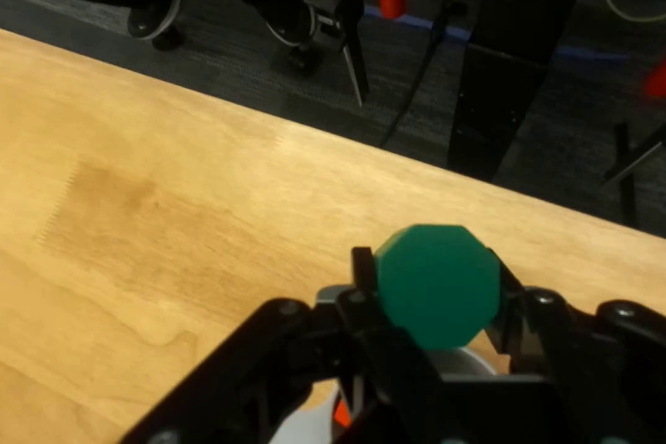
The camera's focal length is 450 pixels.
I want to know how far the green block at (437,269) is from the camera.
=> Around 14.0 centimetres.
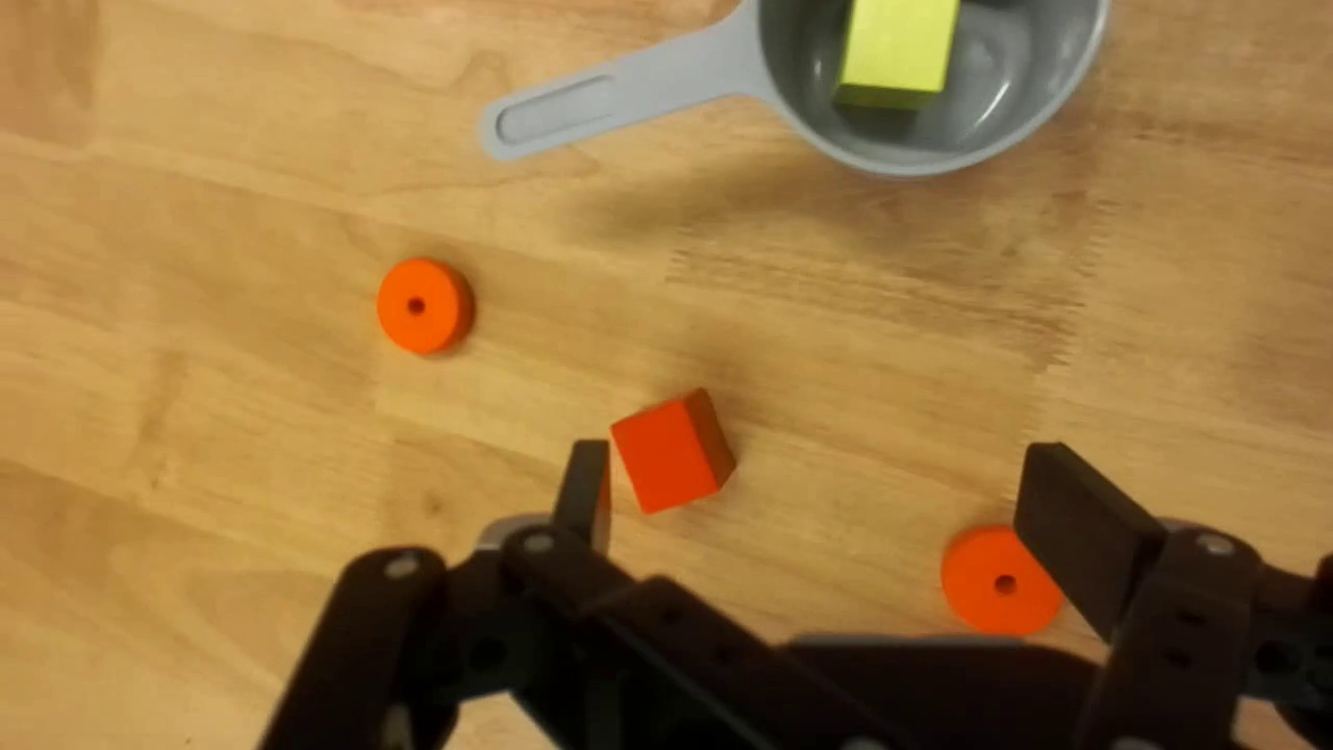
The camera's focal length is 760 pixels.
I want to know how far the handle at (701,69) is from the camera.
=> Around 20.5 centimetres.
